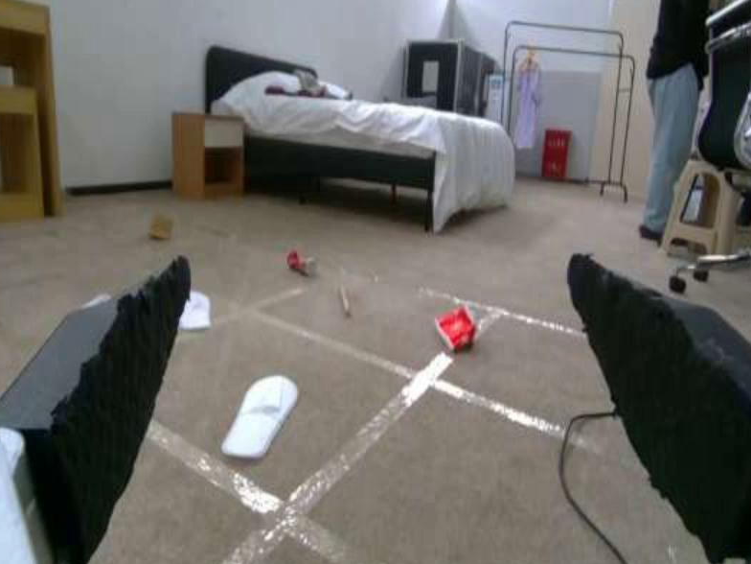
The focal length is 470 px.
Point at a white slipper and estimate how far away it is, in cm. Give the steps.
Location: (271, 397)
Edge pixels: (240, 408), (280, 428)
Size in pixels = √((280 − 240)² + (428 − 408)²) = 45 px
Physical size ≈ 9.4 cm
Distance = focal length × physical size / size in pixels = 470 × 9.4 / 45 = 98.2 cm
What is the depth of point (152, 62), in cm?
328.8
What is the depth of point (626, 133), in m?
5.63
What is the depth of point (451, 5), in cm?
740.5
